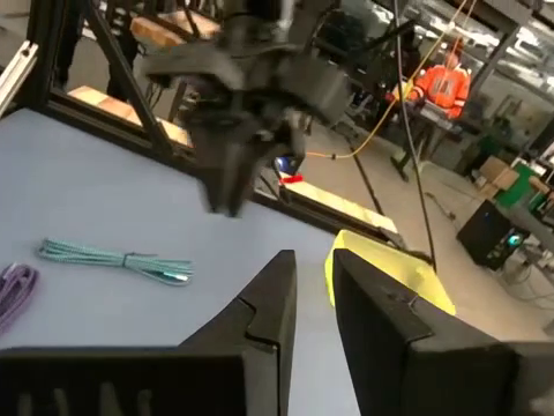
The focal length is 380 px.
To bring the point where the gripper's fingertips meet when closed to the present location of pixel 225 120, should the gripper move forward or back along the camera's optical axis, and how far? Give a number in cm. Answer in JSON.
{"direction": "forward", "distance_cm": 15.8}

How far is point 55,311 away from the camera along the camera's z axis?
34.8 cm

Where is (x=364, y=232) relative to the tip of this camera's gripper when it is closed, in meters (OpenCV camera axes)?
(0.163, 0.032, 0.645)

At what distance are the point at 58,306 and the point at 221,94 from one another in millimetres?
255

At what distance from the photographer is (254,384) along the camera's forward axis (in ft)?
0.11

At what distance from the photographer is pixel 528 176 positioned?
11.867ft

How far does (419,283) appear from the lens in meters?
0.64

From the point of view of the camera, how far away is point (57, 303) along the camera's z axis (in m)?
0.35

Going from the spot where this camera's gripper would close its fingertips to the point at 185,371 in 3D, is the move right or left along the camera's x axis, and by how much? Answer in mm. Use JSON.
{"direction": "left", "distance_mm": 21}

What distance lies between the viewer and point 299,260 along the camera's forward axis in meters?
0.59

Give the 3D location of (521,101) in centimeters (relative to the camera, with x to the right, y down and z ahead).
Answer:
(293.6, -128.3, 440.1)

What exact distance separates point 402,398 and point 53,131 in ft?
2.15

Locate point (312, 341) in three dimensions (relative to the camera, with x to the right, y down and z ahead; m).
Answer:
(0.044, 0.164, 0.462)

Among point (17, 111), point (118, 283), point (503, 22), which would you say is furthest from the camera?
point (503, 22)

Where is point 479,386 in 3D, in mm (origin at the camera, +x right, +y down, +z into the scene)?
(24, 21, 43)

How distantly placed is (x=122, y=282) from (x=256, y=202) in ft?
1.03

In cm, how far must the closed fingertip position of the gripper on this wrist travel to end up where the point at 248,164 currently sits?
19.8

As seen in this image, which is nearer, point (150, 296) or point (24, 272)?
point (24, 272)

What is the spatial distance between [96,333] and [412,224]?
3188 mm

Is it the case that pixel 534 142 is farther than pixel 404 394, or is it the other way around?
pixel 534 142

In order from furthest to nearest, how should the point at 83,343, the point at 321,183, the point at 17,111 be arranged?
the point at 321,183 > the point at 17,111 > the point at 83,343

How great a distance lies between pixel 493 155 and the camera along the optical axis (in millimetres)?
4740

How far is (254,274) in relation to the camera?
0.52 meters

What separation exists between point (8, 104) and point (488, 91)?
492.4 centimetres

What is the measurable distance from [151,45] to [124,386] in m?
1.62

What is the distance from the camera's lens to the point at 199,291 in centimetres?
44.6

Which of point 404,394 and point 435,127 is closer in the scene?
point 404,394
